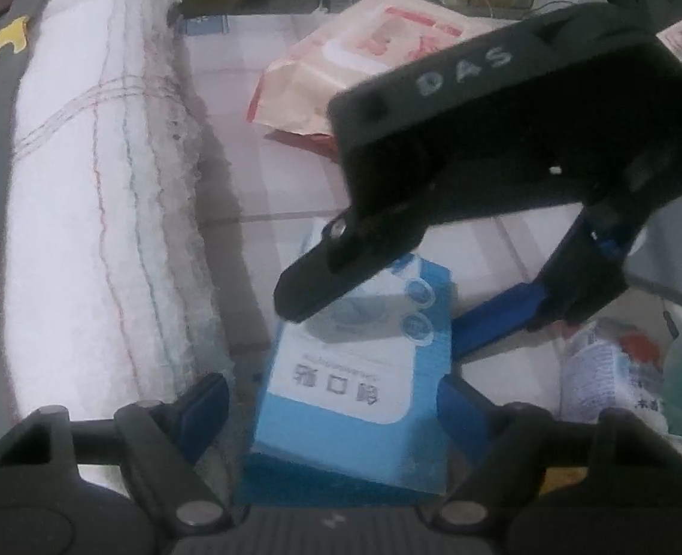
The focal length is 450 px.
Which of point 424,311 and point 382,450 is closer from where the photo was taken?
point 382,450

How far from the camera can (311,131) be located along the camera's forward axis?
0.26 meters

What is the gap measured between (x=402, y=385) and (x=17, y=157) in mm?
235

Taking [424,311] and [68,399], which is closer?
[68,399]

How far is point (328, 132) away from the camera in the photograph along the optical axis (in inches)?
9.94

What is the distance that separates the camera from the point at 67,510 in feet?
0.17

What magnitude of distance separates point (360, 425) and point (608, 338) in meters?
0.12

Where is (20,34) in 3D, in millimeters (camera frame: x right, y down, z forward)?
(-288, -220, 281)

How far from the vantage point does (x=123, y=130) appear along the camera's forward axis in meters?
0.19

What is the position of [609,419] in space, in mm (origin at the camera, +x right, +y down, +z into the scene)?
(60, 32, 84)

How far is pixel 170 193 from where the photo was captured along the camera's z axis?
185 millimetres

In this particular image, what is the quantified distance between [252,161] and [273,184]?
0.89 inches

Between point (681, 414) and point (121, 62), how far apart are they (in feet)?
1.25

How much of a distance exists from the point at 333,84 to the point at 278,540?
240 mm

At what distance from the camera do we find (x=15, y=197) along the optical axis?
18.2 centimetres

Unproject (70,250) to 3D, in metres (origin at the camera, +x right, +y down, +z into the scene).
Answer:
(-0.109, -0.011, 0.157)

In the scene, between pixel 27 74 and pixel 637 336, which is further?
pixel 27 74

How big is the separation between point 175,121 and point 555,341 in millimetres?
239

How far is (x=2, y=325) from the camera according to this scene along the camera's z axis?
14.6 centimetres

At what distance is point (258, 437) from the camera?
0.13 metres

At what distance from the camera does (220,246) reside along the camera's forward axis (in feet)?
0.76

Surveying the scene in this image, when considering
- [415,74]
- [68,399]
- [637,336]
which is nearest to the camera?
[415,74]

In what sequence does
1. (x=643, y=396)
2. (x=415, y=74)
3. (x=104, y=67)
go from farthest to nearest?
(x=104, y=67)
(x=643, y=396)
(x=415, y=74)
